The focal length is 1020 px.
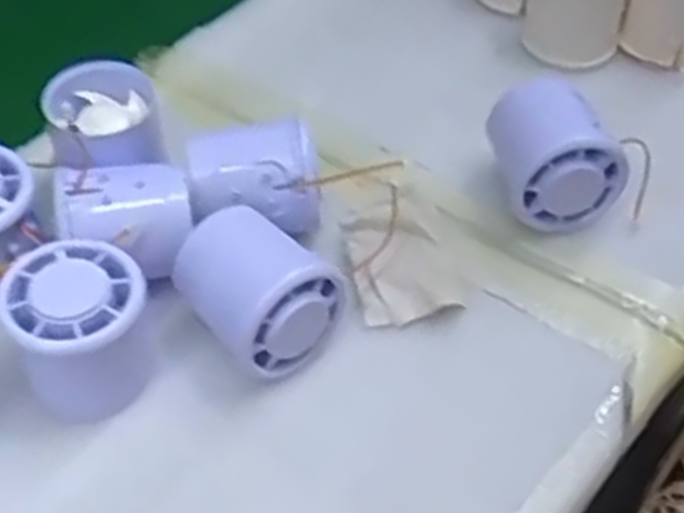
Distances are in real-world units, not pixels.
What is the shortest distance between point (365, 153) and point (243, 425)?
172 mm

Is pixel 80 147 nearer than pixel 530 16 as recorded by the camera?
Yes

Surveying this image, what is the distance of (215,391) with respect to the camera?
44.4 cm

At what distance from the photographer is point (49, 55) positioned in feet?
5.93

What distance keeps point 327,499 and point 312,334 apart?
7.0 centimetres

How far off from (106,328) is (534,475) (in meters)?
0.18

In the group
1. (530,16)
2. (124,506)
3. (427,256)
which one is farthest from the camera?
(530,16)

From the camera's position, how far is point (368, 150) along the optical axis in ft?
1.78

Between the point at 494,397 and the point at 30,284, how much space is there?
201mm

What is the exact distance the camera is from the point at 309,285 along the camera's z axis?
420mm

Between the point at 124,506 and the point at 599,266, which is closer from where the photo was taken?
the point at 124,506

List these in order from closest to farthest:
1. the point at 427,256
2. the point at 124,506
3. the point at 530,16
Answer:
the point at 124,506
the point at 427,256
the point at 530,16

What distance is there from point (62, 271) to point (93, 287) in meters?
0.01

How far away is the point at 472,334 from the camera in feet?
1.51

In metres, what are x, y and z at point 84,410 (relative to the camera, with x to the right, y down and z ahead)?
(-0.108, 0.065, 0.431)

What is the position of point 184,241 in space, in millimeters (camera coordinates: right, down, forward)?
(-68, -6, 443)

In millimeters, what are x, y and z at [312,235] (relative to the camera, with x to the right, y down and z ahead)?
(-14, -10, 492)

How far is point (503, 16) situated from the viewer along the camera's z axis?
619 millimetres

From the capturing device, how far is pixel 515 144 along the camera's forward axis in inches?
20.22

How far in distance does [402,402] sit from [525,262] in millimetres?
99

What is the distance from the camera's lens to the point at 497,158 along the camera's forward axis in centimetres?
52.1

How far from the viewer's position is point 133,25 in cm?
180.5
